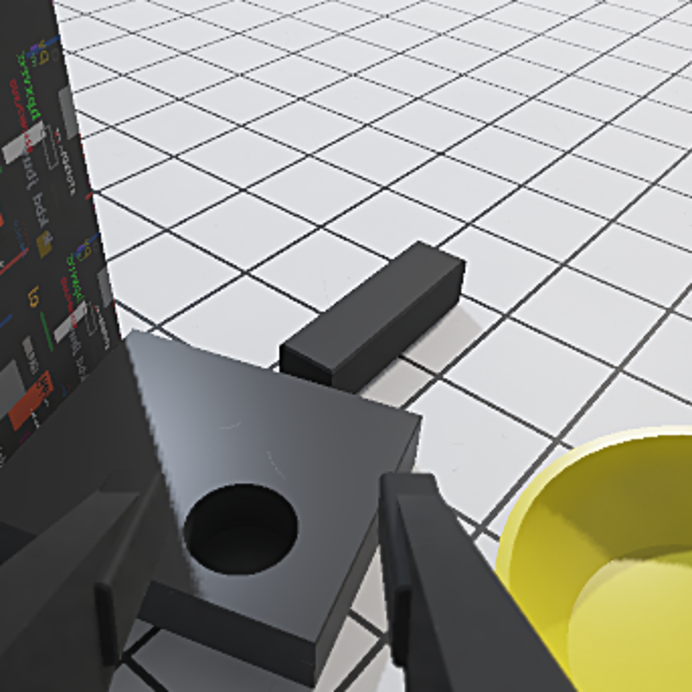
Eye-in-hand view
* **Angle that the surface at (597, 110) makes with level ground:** 0 deg
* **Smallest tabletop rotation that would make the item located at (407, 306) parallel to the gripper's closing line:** 53 deg
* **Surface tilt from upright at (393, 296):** 90 deg
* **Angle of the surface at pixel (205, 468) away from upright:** 90 deg
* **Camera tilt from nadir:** 50 deg
